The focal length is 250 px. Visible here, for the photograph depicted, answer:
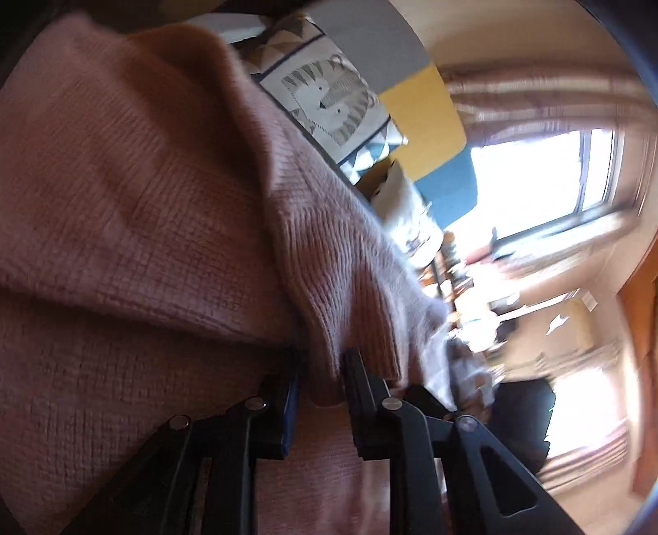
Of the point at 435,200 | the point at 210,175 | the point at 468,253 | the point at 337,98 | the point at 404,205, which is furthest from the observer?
the point at 468,253

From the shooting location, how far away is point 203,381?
86 mm

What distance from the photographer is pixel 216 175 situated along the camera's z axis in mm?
106

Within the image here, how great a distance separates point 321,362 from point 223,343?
43mm

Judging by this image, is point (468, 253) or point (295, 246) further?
point (468, 253)

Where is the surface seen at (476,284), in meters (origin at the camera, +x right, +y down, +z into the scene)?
(1.095, -0.041, 1.562)

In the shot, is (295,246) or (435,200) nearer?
(295,246)

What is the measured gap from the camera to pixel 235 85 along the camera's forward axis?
93 millimetres

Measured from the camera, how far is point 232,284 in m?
0.101

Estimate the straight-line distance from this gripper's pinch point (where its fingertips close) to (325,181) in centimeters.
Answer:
9.8

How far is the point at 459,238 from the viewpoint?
58.13 inches

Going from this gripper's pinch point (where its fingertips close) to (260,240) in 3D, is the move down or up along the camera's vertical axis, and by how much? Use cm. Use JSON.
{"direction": "up", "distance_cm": 5.8}

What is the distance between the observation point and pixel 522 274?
4.895ft

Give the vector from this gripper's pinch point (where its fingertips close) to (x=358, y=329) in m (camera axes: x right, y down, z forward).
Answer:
(0.020, -0.014, 0.005)

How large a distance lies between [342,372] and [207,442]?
6.5cm

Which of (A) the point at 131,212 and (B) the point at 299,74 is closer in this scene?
(A) the point at 131,212

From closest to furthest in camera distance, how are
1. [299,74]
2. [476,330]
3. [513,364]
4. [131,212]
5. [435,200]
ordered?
1. [131,212]
2. [299,74]
3. [435,200]
4. [476,330]
5. [513,364]

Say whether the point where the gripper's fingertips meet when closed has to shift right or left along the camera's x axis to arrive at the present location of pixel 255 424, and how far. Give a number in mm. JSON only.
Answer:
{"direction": "left", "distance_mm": 21}

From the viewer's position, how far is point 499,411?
197 mm

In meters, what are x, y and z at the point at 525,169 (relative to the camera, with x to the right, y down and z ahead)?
(1.275, -0.753, 1.078)

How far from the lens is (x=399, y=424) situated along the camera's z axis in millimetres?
68

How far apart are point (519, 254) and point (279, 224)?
2037 millimetres

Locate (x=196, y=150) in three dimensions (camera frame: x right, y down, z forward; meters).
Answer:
(-0.061, -0.068, 0.100)

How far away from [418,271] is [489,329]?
4.539 ft

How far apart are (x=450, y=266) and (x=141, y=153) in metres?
1.606

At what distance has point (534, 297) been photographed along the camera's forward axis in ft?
6.316

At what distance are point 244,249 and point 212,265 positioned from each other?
18 mm
